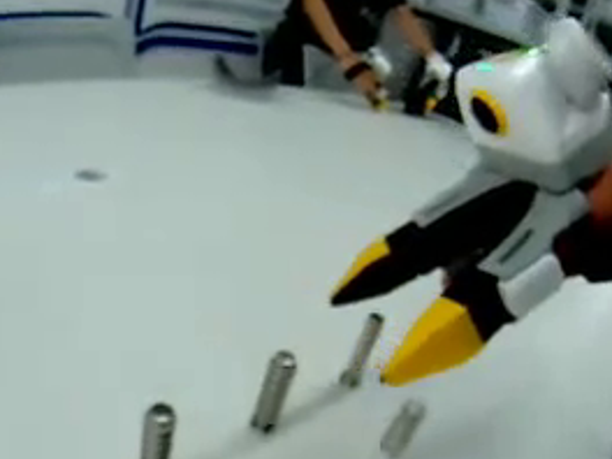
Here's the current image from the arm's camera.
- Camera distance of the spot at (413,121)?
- 155.3 cm
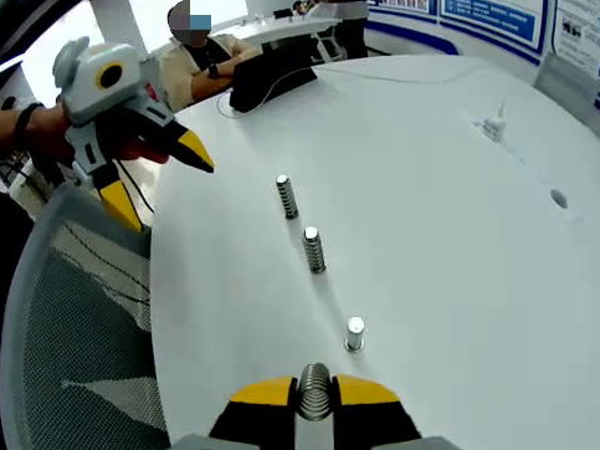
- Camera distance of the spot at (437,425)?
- 14.3 cm
